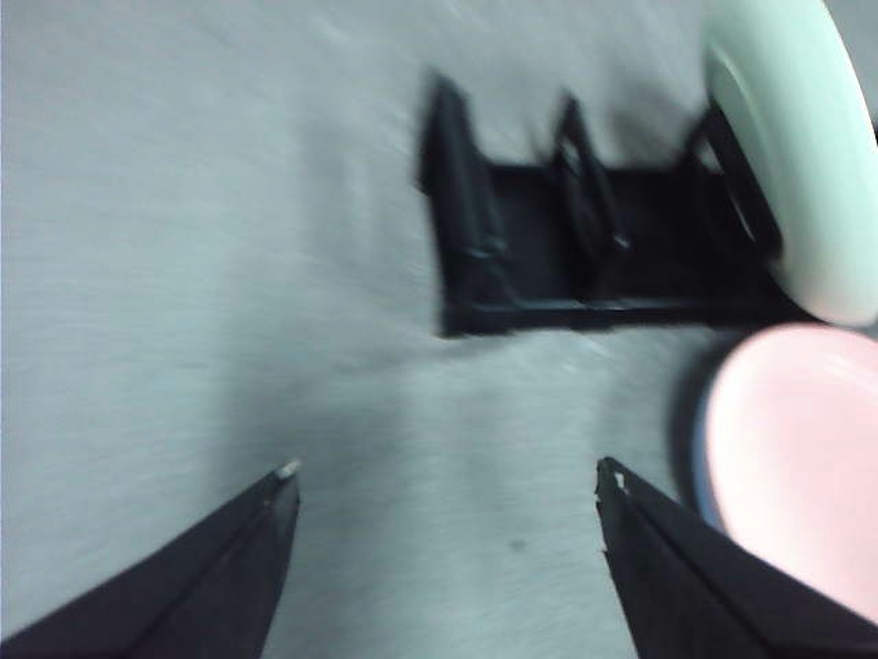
Question: Does the hand's line of travel pass the rack located at (x=576, y=240) at a distance of 0.04 meters or less? Return a boolean.
Answer: False

Question: The gripper should point straight at the green plate located at (x=796, y=153). How far must it move in each in-plane direction? A rough figure will do.
Answer: Right: 0.15 meters, up: 0.05 meters.

Question: is the pink plate located at (x=803, y=453) left of the jaws
Return a boolean.
Answer: False

Question: would 0.076 meters of forward travel leave the gripper short of the green plate located at (x=796, y=153)
Return a boolean.
Answer: True

Question: how far away is the rack located at (x=576, y=240) from the camera in this shot
A rough figure will do.
Answer: 0.37 meters.

